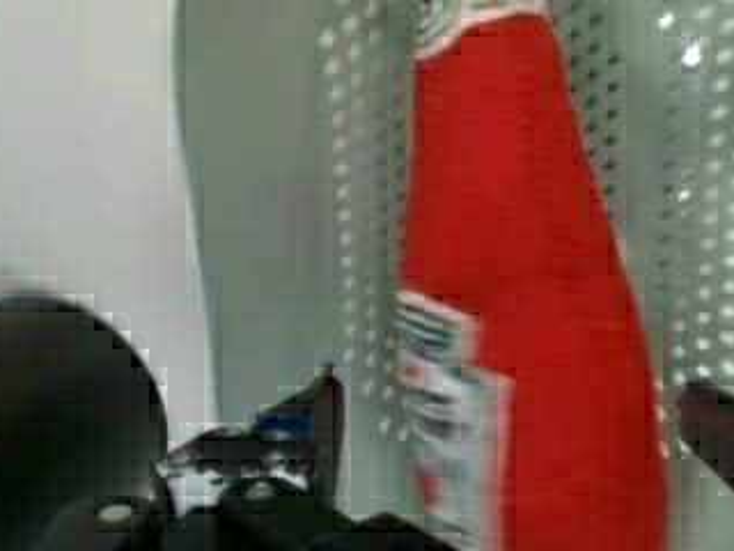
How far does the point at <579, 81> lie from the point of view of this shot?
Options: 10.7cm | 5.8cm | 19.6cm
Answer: 19.6cm
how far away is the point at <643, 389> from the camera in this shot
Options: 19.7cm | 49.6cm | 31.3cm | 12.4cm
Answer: 19.7cm
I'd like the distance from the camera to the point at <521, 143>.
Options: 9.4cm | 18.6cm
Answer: 18.6cm
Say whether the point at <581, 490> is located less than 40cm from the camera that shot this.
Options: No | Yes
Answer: Yes
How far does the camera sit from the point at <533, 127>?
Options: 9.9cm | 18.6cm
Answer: 18.6cm
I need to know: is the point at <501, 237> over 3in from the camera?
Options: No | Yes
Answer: Yes
